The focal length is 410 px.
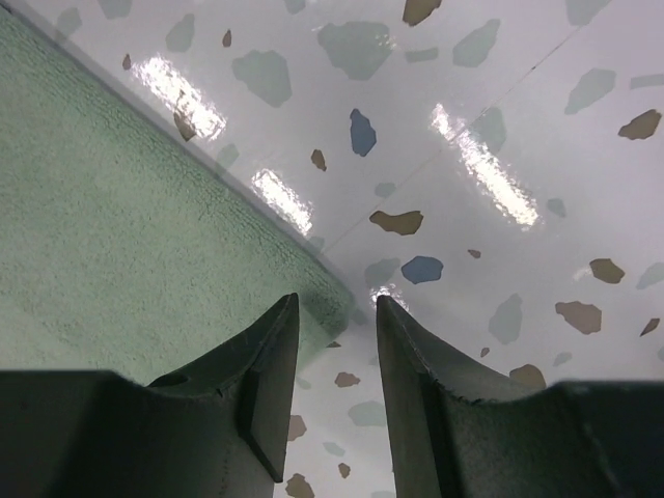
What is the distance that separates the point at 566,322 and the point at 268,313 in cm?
12.0

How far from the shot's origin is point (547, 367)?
0.171 metres

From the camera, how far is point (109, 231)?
0.169 m

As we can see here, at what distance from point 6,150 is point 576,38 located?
211 mm

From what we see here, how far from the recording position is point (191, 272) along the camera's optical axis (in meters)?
0.172

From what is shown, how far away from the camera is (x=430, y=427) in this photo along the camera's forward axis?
0.062 metres

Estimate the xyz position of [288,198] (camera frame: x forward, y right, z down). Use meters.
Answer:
(0.155, -0.020, -0.022)

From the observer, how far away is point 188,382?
7.1cm

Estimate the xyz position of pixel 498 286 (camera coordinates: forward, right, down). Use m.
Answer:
(0.160, 0.062, 0.012)

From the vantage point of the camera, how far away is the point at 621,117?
0.133m

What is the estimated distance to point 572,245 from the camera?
15.0cm

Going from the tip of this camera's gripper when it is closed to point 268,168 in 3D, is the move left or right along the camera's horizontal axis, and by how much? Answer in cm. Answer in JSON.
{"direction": "left", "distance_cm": 2.5}

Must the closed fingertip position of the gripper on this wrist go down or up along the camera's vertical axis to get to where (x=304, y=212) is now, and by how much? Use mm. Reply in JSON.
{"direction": "up", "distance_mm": 34}

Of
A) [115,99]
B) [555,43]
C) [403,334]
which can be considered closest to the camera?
[403,334]

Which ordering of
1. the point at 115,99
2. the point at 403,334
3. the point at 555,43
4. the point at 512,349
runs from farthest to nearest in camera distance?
the point at 512,349 → the point at 115,99 → the point at 555,43 → the point at 403,334

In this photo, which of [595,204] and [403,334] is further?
[595,204]

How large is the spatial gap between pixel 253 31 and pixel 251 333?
3.93 inches

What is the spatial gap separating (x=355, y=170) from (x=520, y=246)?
0.068 metres

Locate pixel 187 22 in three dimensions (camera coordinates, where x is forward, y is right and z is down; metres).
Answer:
(0.136, -0.052, -0.079)

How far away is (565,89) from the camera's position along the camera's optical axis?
0.132 m

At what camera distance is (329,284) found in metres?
0.167

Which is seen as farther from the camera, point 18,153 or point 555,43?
point 18,153

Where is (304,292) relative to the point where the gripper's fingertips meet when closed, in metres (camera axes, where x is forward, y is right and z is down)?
(0.020, -0.013, -0.003)

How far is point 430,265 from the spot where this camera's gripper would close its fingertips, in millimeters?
40

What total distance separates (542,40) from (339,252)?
9.8 centimetres

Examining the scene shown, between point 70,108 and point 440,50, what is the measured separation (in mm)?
136

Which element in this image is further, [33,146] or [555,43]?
[33,146]
